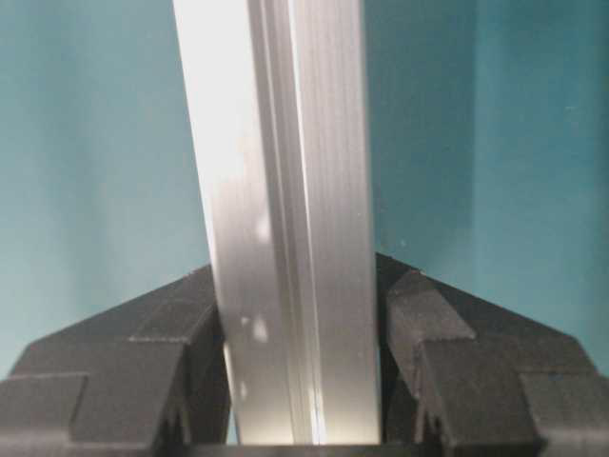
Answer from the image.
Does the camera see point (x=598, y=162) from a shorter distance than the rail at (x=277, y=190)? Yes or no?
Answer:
no
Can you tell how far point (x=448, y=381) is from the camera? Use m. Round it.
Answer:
approximately 0.08 m
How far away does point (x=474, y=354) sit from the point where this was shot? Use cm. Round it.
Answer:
approximately 9 cm
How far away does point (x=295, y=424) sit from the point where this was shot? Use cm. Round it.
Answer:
approximately 13 cm
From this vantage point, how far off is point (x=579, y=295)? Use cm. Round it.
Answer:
approximately 28 cm
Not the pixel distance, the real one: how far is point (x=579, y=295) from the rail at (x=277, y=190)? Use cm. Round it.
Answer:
approximately 21 cm
